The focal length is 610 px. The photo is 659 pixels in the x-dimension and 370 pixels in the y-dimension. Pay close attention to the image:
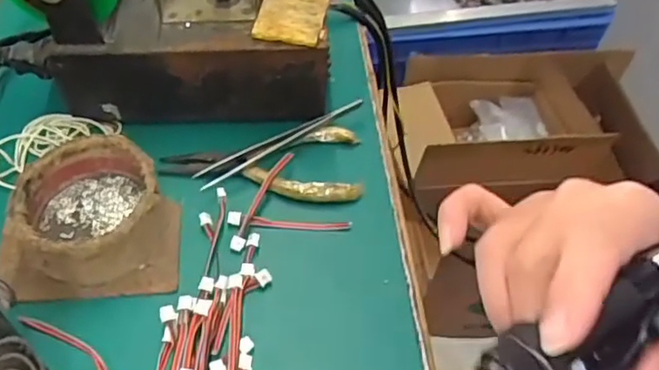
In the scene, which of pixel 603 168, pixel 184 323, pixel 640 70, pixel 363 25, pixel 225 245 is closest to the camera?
pixel 184 323

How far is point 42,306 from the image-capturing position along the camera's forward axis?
33.8 centimetres

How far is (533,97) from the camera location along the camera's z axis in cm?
109.5

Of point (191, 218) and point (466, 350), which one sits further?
point (466, 350)

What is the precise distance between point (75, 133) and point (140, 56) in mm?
83

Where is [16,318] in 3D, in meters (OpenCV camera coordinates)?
(-0.176, 0.075, 0.327)

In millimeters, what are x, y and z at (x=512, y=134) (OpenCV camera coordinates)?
(302, -86, 1057)

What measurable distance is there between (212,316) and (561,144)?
0.70m

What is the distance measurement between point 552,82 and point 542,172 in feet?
0.79

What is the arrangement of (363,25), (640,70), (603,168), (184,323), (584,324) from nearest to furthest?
(584,324)
(184,323)
(363,25)
(603,168)
(640,70)

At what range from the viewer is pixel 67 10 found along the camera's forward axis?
0.34 metres

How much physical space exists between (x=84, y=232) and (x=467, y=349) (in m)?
0.35

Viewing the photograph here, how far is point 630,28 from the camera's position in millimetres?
1172

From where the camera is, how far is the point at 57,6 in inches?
13.42

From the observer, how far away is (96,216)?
0.37m

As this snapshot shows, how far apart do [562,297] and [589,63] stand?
97.6 centimetres

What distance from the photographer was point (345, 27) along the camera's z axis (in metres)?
0.51

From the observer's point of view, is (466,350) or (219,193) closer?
(219,193)

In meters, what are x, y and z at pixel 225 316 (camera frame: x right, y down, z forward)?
(-0.058, 0.072, 0.334)

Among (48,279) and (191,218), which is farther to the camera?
(191,218)

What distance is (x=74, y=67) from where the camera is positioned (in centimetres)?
37.4

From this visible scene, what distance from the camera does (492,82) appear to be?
3.483 ft

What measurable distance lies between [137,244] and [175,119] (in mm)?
115
